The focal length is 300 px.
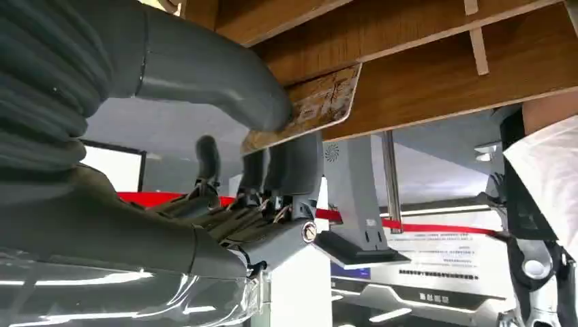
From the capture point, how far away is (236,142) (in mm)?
2868

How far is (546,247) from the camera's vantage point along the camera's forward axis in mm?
1315
